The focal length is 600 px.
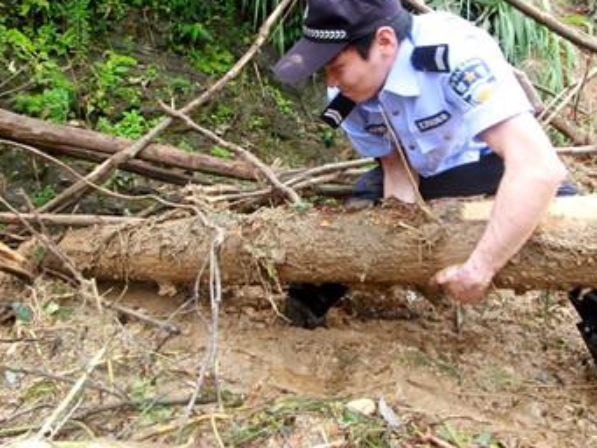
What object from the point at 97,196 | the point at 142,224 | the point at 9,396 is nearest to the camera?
the point at 9,396

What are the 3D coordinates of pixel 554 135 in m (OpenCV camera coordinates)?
(1.52, -0.53, 3.38)

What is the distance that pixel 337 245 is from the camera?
177 cm

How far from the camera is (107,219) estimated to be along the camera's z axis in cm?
236

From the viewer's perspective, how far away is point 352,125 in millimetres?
1922

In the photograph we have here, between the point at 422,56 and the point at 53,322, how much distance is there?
153 cm

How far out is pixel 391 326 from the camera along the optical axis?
2155 mm

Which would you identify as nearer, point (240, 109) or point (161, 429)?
point (161, 429)

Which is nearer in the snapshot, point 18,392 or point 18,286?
point 18,392

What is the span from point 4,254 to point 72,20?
1.96 meters

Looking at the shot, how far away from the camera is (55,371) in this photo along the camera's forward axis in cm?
194

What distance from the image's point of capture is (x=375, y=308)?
2.29 m

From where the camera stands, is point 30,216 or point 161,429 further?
point 30,216

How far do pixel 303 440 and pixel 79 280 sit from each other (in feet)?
3.51

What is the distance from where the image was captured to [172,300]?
2279 millimetres

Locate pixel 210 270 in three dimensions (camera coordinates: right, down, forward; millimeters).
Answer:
(-263, 141, 1895)

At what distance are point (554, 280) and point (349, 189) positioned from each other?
110 cm

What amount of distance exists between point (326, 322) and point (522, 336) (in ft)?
2.35

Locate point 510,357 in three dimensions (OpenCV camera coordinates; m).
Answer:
(0.72, 0.46, 1.99)

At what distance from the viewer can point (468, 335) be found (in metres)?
2.10

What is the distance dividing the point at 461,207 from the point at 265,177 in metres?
0.88

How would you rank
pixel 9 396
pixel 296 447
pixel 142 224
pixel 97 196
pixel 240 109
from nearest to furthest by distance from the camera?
pixel 296 447
pixel 9 396
pixel 142 224
pixel 97 196
pixel 240 109

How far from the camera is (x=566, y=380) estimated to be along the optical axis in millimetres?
1877
